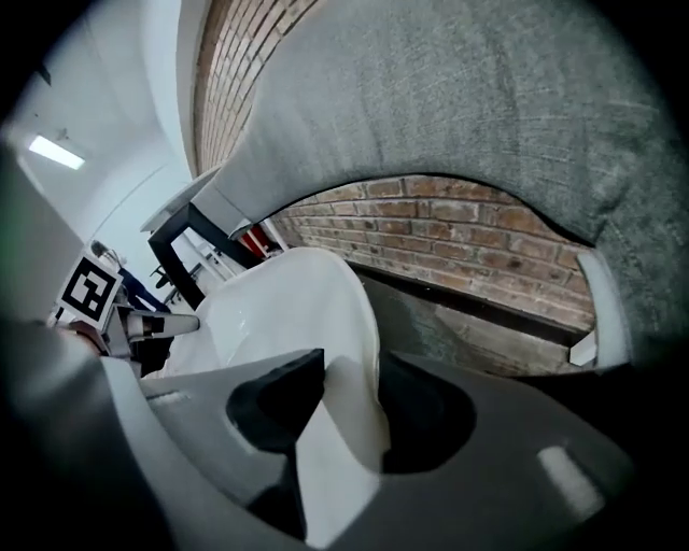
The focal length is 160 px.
between pixel (384, 278) and pixel (383, 237) which is further from camera

pixel (384, 278)

Report the depth value at pixel (351, 188).

465mm

Between pixel (351, 188) and pixel (296, 195), how far is it?

259mm

What is the distance between the camera and pixel (229, 147)?

733mm

Does pixel (296, 195) lie beyond 100mm of the camera?

yes

Please tell me the depth of pixel (402, 187) as seen from the camera.

361mm

Tell me the distance from the viewpoint to pixel (444, 286).

497mm

